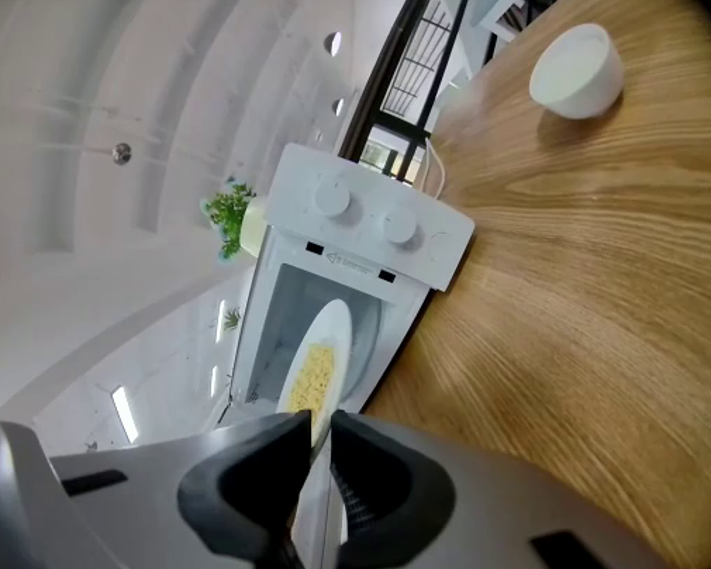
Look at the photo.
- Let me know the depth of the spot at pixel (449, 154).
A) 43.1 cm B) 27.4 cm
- A) 43.1 cm
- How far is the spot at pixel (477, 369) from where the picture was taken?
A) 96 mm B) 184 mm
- B) 184 mm
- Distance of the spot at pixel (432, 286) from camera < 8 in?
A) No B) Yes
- A) No
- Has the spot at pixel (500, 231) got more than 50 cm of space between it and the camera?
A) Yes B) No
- B) No
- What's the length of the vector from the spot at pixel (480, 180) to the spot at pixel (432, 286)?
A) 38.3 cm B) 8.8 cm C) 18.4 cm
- C) 18.4 cm
